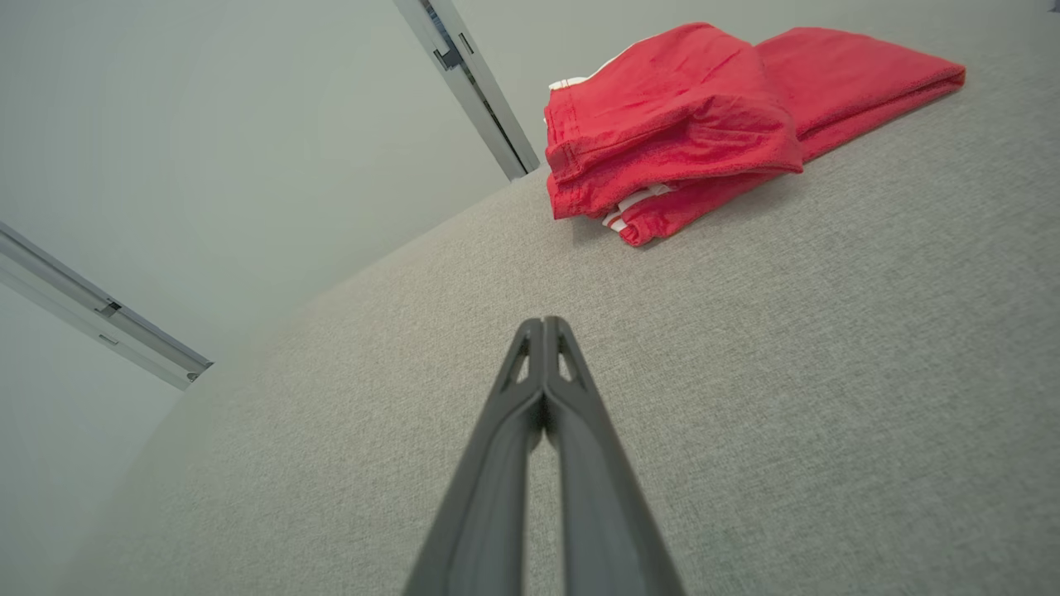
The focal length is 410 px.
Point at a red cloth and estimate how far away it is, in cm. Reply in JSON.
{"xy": [705, 114], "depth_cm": 22.3}
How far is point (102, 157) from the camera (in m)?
0.752
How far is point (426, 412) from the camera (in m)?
0.267
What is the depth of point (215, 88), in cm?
70.4
